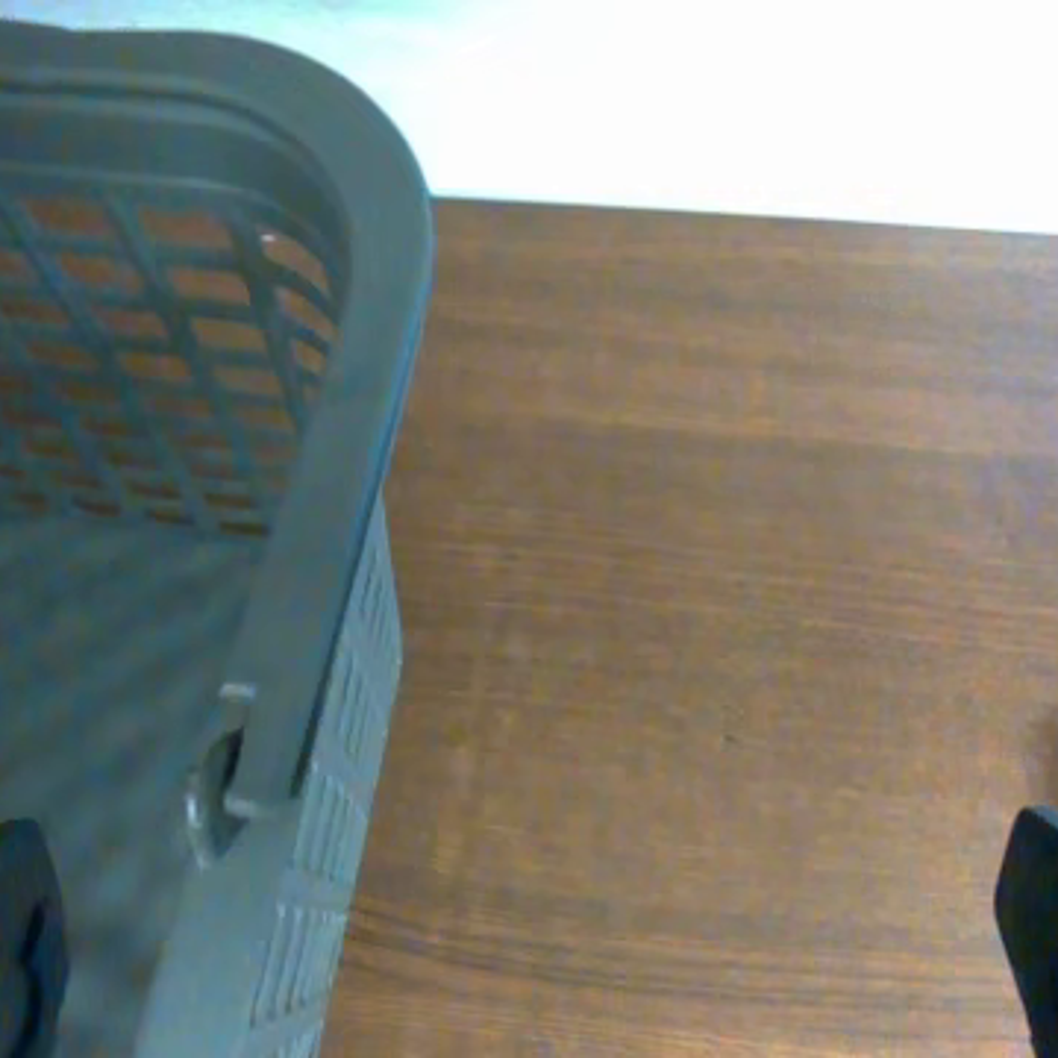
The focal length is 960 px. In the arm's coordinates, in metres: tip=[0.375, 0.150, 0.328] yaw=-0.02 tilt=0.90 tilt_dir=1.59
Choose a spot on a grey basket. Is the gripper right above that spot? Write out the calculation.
Grey basket: pixel (110, 642)
Spot straight below the gripper: (570, 959)
Error right in the picture ~ -0.218 m
Error up in the picture ~ 0.135 m
Picture right, in the arm's axes = (cos(yaw), sin(yaw)) = (cos(-0.02), sin(-0.02)) = (1.000, -0.020)
Picture up, in the arm's axes = (-sin(yaw), cos(yaw)) = (0.020, 1.000)
Move = error right * picture right + error up * picture up = -0.218 * (1.000, -0.020) + 0.135 * (0.020, 1.000) = (-0.215, 0.139) m
Goal = tip + move = (0.375, 0.150) + (-0.215, 0.139) = (0.160, 0.289) m
Distance to move = sqrt((-0.215)**2 + 0.139**2) = 0.256 m
Lined up (within 0.02 m)? 0.256 >= 0.02, so no
